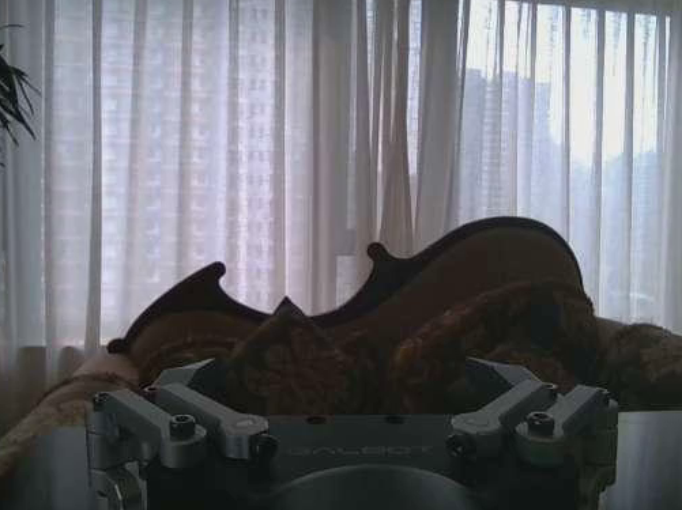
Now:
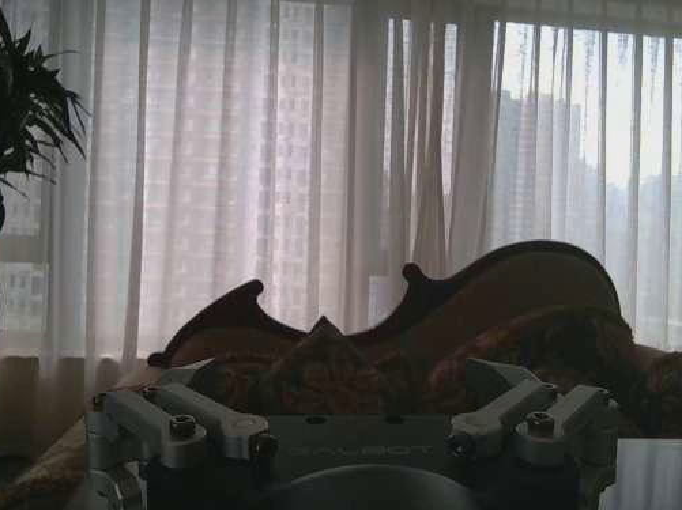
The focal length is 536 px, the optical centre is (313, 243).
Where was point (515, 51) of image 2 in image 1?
[480, 26]
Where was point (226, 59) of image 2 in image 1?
[185, 36]
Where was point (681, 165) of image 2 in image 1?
[642, 140]
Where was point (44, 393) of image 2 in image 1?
[3, 384]
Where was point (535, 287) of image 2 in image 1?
[500, 264]
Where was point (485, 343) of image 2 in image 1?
[450, 320]
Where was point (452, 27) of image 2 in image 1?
[416, 2]
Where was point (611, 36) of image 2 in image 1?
[575, 11]
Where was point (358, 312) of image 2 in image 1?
[326, 292]
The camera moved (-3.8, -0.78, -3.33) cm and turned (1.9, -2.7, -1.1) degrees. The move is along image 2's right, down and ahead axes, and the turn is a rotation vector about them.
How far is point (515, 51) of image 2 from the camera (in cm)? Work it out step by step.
In image 1: (480, 26)
Lens distortion: small
Without the rotation = (480, 26) rotated by (-1.9, 2.7, 1.1) degrees = (510, 47)
Parallax in x = 510 - 515 = -5 px, too small to triangulate
Depth by eye: about 256.4 cm
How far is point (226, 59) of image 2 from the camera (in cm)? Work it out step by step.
In image 1: (185, 36)
Lens distortion: small
Without the rotation = (185, 36) rotated by (-1.9, 2.7, 1.1) degrees = (217, 56)
Parallax in x = 217 - 226 = -9 px, too small to triangulate
Depth by eye: about 239.6 cm
